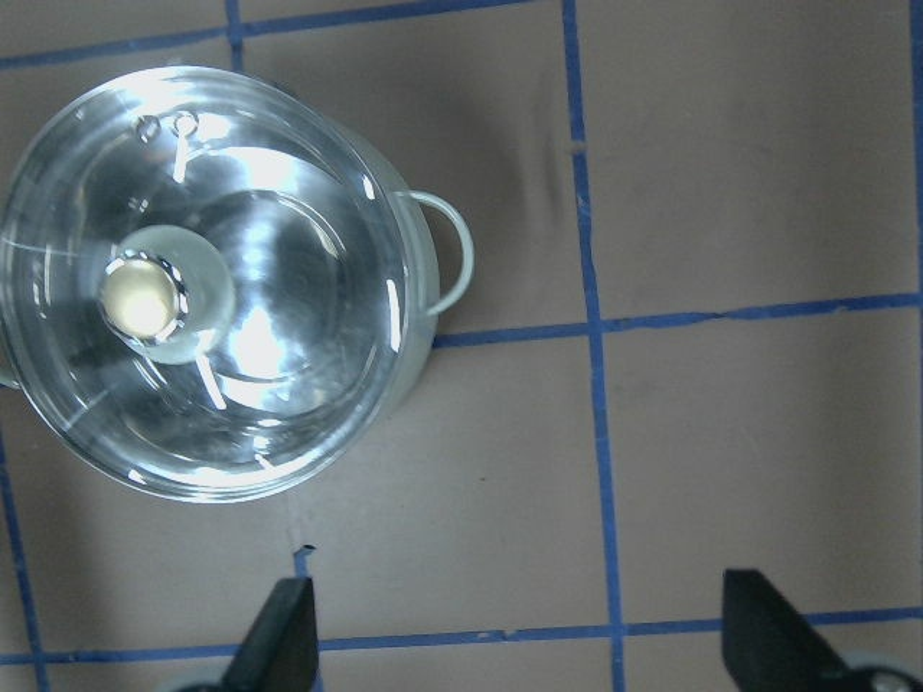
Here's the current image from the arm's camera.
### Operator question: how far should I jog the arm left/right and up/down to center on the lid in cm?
Go 14.1 centimeters to the left and 7.1 centimeters up.

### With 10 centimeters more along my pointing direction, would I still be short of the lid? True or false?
True

